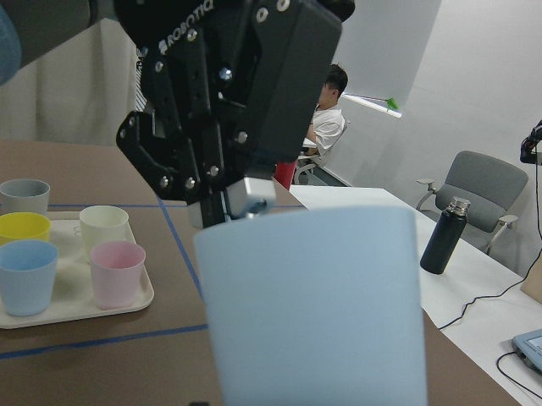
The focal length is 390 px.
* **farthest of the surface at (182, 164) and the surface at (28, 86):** The surface at (28, 86).
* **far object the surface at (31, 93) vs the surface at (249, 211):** The surface at (31, 93).
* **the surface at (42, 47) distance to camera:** 22.5cm.
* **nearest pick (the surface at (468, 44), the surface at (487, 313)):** The surface at (487, 313).
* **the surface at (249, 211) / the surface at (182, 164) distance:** 4.3cm.
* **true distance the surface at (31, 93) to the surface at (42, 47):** 154.1cm.
